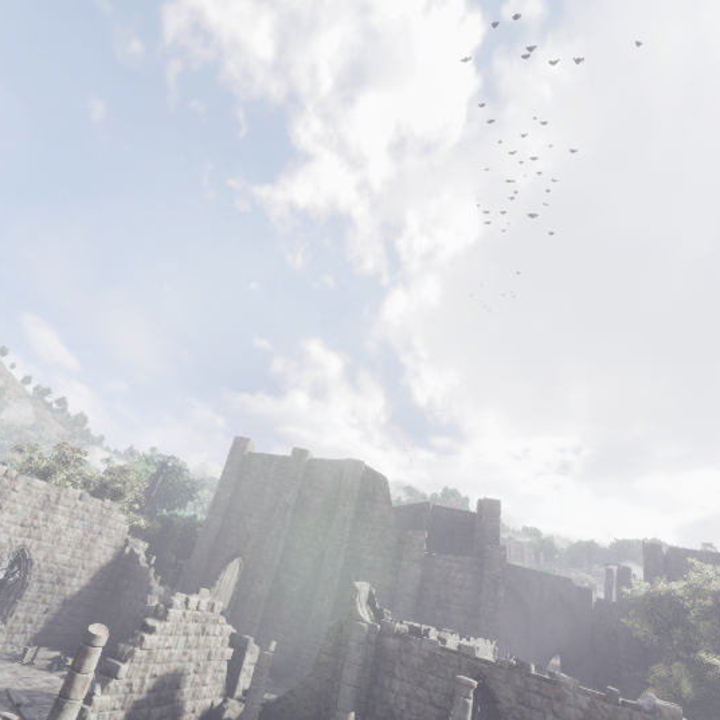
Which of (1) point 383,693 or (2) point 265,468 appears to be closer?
(1) point 383,693

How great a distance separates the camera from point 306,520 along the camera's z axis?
96.6 feet

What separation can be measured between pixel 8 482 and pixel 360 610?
1627 centimetres

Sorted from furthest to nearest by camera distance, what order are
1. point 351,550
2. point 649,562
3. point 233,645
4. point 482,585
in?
point 649,562 → point 351,550 → point 482,585 → point 233,645

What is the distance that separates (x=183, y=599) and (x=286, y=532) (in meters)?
13.9

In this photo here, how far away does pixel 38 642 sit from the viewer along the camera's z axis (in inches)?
754

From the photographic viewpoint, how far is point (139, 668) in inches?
526

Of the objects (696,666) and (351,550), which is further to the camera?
(351,550)

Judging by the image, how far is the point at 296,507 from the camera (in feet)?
98.6

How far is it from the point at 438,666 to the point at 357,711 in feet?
10.6

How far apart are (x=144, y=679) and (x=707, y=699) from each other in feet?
68.4

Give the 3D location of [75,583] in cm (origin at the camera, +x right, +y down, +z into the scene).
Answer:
(-1410, 1136, 2078)

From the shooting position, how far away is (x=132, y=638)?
541 inches

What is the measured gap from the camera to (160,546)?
30919 millimetres

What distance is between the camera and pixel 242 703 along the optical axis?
52.3 ft

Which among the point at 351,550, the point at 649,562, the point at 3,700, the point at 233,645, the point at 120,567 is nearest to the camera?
the point at 3,700

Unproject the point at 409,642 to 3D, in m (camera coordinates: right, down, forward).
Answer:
(1.79, 10.52, 15.19)

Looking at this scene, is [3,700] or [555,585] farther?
[555,585]

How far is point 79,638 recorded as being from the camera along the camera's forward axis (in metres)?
19.8

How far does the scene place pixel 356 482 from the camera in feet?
98.2

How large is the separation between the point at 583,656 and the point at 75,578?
113 feet

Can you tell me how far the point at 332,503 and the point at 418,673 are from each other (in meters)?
15.8

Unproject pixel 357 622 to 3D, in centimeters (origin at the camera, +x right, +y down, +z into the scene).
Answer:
(-8, 1009, 1570)
